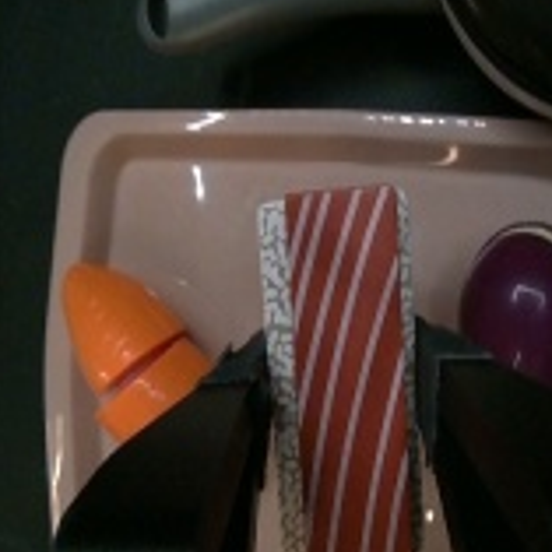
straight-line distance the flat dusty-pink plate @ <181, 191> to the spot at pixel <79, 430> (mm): 77
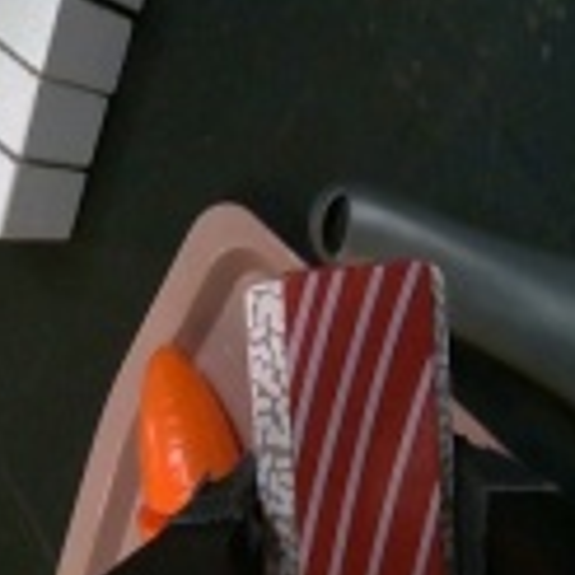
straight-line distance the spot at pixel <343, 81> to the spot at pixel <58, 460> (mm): 163
